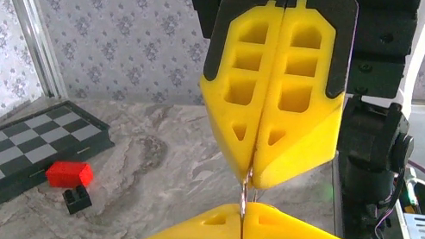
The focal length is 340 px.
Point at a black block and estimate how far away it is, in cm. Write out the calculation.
Pixel: (77, 198)
Endpoints: (73, 190), (81, 210)
Size in pixels = √((81 − 73)² + (210 − 190)²) = 22 px
Actual size ≈ 3.2 cm
Distance from the camera = focal length × actual size ÷ size in pixels = 340 × 3.2 ÷ 22 = 49.5 cm
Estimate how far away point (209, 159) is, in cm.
58.3
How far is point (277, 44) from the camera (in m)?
0.121
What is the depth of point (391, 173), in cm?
42.6
